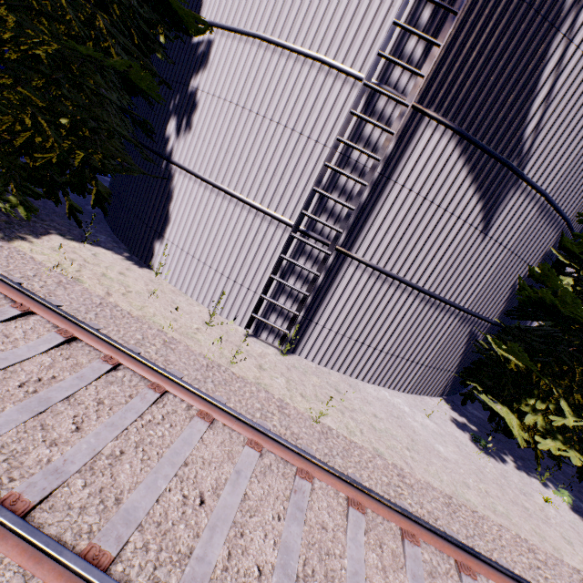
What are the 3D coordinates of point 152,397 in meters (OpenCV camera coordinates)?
(-1.84, 1.40, 3.85)

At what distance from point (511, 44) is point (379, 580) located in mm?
8577

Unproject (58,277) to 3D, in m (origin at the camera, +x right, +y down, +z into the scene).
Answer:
(-4.45, -0.27, 5.57)

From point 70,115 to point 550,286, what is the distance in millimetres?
12087

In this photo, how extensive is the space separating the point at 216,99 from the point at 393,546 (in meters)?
8.63

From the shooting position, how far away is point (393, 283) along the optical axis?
6789mm

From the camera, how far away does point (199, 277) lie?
730cm

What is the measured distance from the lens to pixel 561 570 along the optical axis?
462 centimetres

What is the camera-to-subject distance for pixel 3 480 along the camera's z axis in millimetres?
2469

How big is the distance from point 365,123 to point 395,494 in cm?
656

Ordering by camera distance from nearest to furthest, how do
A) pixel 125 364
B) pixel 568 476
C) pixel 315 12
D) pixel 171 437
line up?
1. pixel 171 437
2. pixel 125 364
3. pixel 315 12
4. pixel 568 476

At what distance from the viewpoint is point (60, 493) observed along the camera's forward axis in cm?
256

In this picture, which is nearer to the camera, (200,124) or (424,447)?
(424,447)

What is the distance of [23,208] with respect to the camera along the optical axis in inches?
250

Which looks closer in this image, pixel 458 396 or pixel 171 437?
pixel 171 437

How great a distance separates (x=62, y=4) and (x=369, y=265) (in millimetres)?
8899

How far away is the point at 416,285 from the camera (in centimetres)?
684

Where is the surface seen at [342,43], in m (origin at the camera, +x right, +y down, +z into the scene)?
(0.98, -4.79, 5.62)

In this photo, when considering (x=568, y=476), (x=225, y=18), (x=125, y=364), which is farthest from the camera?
(x=568, y=476)

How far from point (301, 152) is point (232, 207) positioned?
1942 mm

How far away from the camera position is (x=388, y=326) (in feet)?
23.5

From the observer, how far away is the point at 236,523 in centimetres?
302

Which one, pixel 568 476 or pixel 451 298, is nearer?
pixel 451 298
